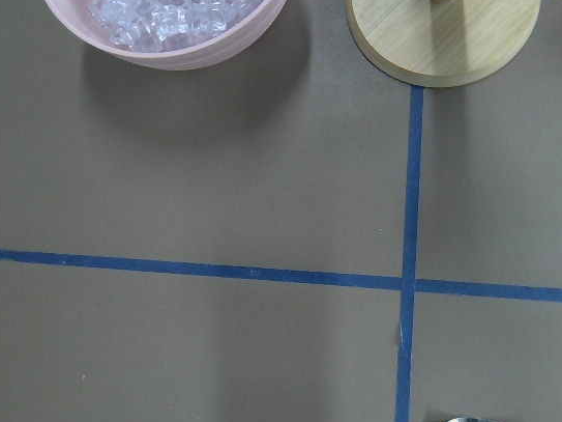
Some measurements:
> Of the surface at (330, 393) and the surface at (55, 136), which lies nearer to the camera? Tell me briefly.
The surface at (330, 393) is closer.
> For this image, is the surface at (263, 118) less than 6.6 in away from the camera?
no
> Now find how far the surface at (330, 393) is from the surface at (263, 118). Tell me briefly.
Best guess: 8.9 in.
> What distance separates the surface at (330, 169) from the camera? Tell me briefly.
15.3 in, roughly.
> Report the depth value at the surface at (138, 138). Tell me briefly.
Looks like 16.3 in.
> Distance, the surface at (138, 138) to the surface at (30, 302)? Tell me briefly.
It's about 6.7 in.
